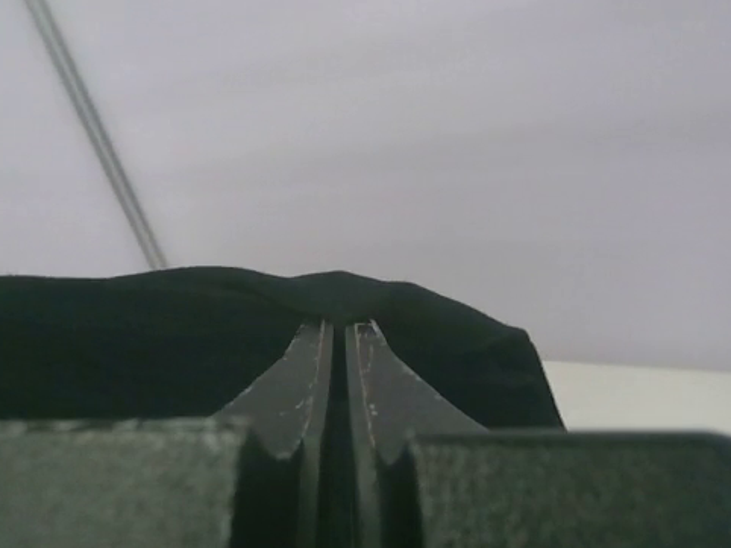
how much farther is point (x=270, y=184) compared to point (x=389, y=5) -> From the viewpoint, point (x=270, y=184) is farther than point (x=389, y=5) by approximately 264 mm.
Is the cloth at (x=161, y=331) less than 290 mm away from where the picture was taken? -> Yes.
Give me the depth of point (x=328, y=223). -> The distance from the camera to point (x=328, y=223) comes out to 1011 mm.
